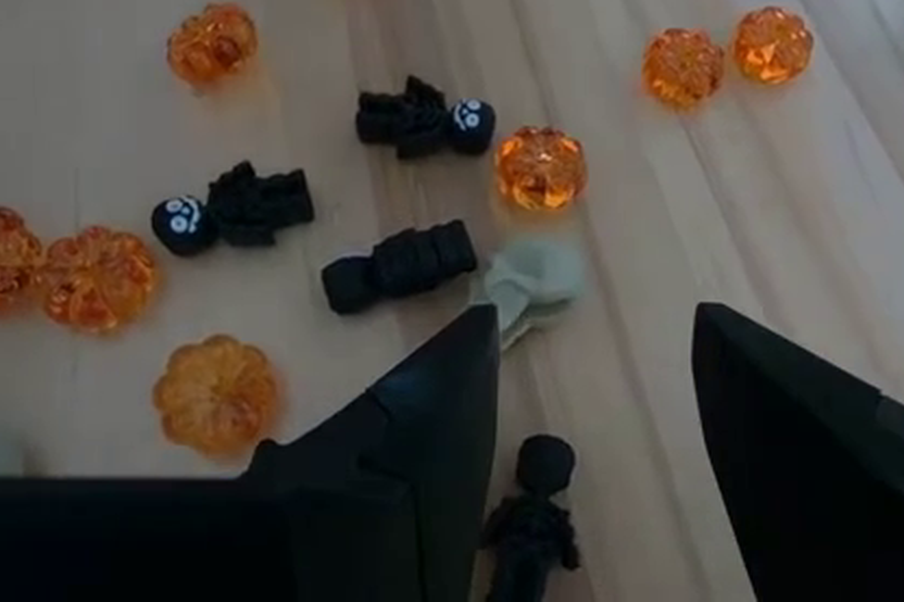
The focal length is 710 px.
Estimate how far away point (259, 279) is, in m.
0.164
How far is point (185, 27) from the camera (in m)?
0.181
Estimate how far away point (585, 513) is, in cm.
15.0
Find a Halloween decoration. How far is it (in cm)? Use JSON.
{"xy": [416, 257], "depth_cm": 15.8}
